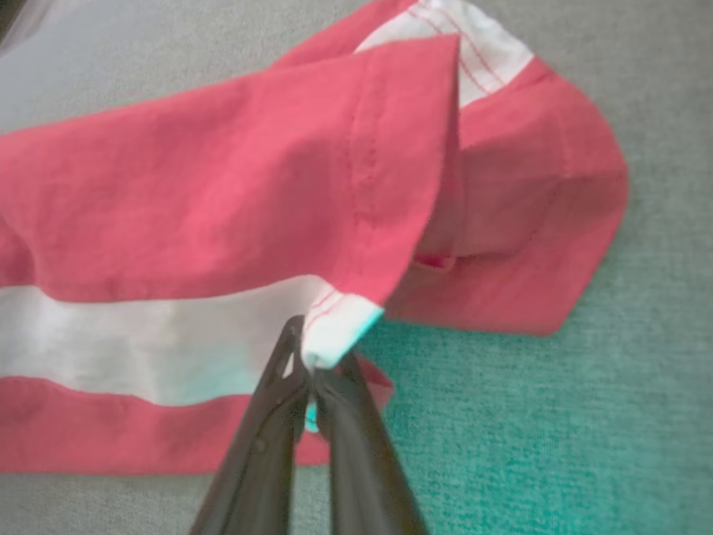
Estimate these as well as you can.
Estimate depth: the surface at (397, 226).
8.7 cm

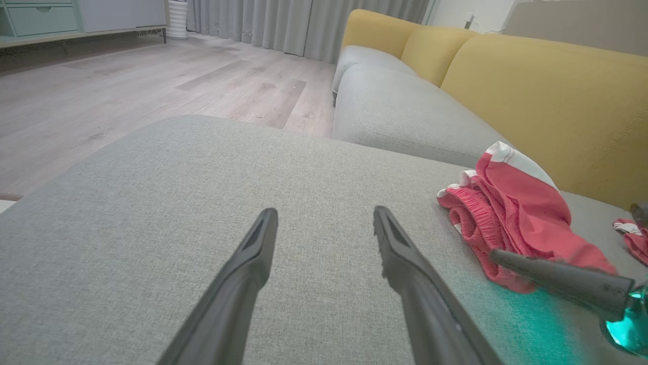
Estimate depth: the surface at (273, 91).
186.9 cm

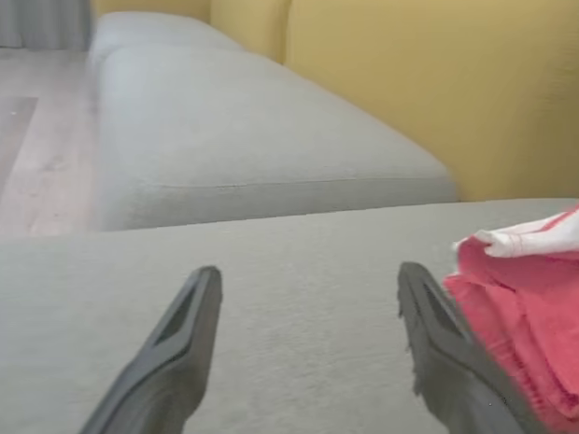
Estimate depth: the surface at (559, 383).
21.7 cm

